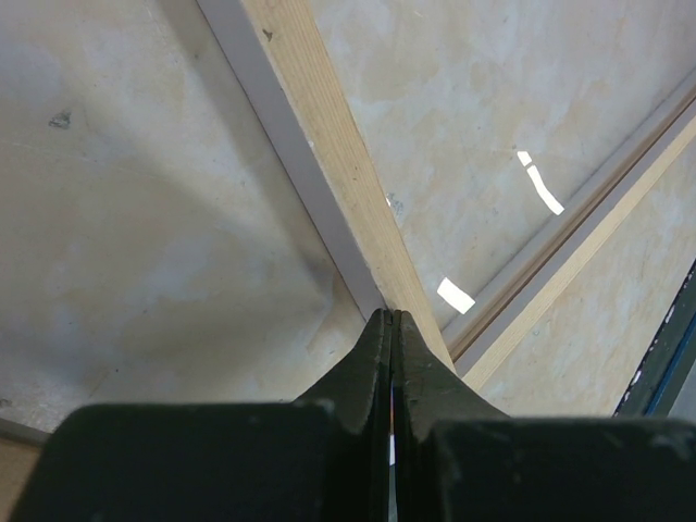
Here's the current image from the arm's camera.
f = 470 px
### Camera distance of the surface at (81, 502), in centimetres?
3cm

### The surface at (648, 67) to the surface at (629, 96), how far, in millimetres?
24mm

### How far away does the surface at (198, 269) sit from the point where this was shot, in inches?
5in

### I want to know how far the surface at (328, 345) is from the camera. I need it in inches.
6in

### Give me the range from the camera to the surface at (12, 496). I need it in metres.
0.11m

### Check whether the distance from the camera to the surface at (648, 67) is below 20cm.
no

